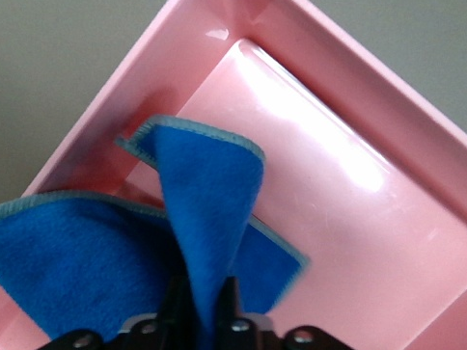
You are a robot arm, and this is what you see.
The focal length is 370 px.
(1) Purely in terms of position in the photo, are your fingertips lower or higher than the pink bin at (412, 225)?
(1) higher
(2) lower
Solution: 2
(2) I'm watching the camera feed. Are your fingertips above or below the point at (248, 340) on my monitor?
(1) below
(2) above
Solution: 2
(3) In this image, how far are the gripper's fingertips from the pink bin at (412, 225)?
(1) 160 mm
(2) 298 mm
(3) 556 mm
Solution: 1
